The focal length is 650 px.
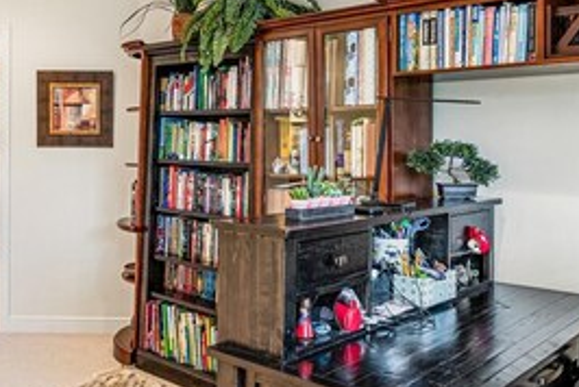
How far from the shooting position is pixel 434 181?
9.50 feet

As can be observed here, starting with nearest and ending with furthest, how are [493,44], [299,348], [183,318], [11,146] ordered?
[299,348] → [493,44] → [183,318] → [11,146]

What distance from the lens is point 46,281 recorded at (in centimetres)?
426

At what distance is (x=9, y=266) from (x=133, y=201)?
3.68 feet

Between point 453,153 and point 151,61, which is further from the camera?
point 151,61

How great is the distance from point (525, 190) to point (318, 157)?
83 cm

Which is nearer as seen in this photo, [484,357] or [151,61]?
[484,357]

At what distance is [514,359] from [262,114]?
166 centimetres

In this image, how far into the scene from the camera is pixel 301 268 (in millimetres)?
1818

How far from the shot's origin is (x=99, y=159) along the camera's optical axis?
426 cm

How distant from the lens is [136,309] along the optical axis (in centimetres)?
367

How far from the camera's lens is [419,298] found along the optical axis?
2319mm

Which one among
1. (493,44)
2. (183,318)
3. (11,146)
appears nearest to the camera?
(493,44)

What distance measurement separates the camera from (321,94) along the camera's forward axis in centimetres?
295

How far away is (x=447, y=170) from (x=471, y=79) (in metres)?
0.40

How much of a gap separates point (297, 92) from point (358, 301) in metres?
1.28

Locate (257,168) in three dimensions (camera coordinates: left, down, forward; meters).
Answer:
(0.17, -0.12, 3.16)

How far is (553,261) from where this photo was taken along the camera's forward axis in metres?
2.81

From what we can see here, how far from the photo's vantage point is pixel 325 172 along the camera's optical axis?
299cm

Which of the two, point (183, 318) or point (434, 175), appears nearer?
point (434, 175)

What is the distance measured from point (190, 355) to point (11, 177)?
181cm

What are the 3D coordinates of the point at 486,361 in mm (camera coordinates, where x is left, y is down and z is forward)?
(-501, 438, 1865)

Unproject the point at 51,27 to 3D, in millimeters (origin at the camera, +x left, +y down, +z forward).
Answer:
(1603, -1120, 4144)
